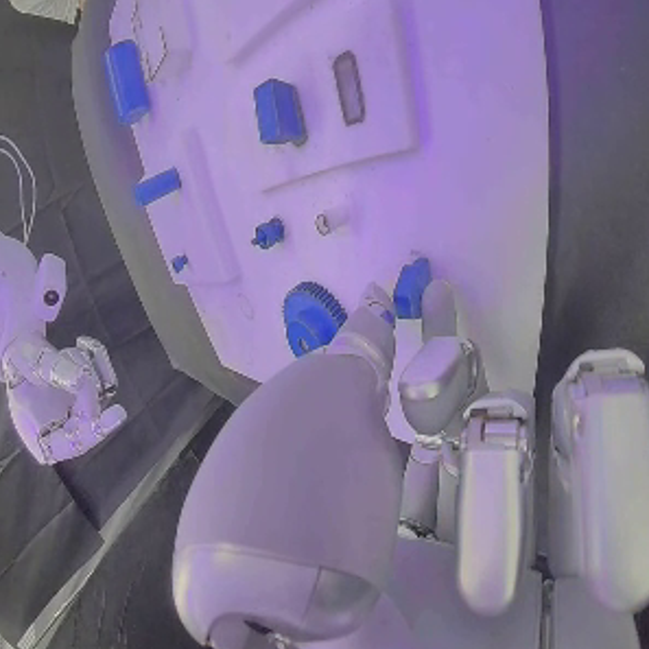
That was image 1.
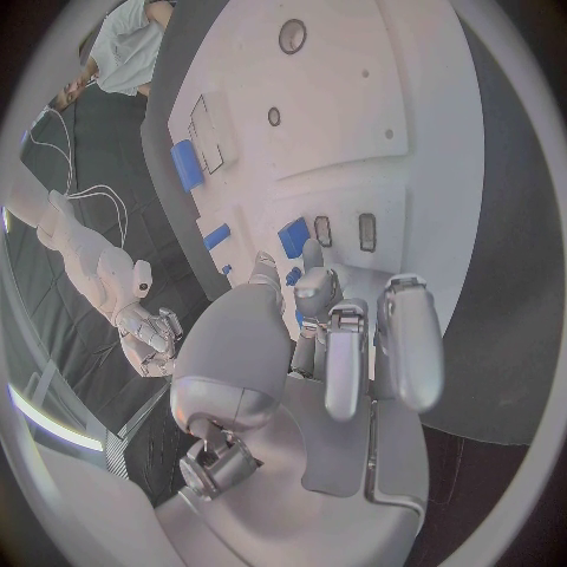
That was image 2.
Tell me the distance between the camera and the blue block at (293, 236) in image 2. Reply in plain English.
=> Somewhere near 0.123 m.
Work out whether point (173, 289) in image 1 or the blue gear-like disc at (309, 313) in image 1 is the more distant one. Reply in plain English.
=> I'd go with point (173, 289) in image 1.
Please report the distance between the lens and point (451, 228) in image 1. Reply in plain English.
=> It's roughly 0.121 m from the lens.
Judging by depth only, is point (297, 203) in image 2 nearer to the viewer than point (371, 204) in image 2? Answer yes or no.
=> no
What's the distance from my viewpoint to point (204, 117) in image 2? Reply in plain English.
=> Somewhere near 0.121 m.
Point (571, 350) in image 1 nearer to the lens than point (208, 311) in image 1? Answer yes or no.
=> yes
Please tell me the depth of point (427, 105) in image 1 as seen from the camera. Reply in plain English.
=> Depth: 0.104 m.
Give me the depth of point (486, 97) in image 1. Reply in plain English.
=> 0.087 m or so.
